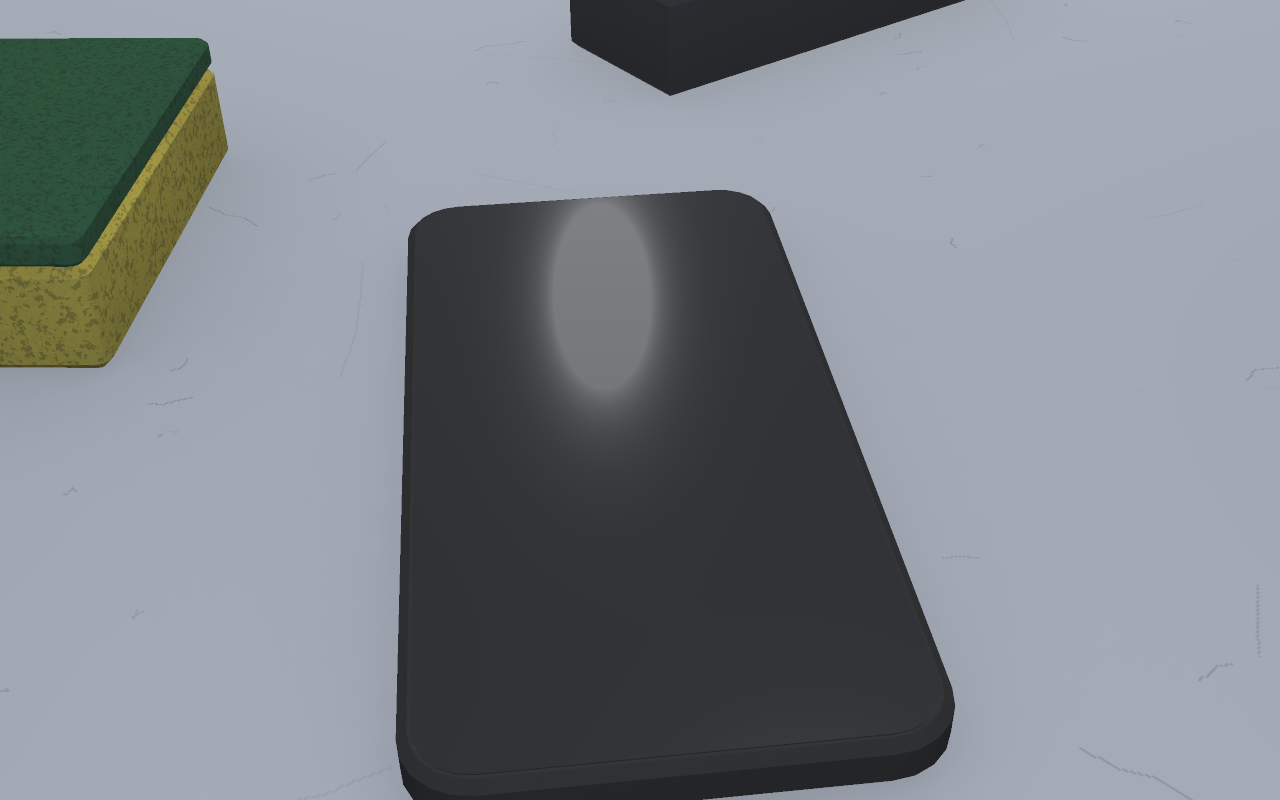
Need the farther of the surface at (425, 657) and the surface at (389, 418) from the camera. surface at (389, 418)
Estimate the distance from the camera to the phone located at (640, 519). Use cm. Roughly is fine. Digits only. 22
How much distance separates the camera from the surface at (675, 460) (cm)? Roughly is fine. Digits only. 24
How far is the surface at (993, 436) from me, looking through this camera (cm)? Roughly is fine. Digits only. 25
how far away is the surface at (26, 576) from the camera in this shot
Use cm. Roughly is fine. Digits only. 23
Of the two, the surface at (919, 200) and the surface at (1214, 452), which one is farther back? surface at (919, 200)
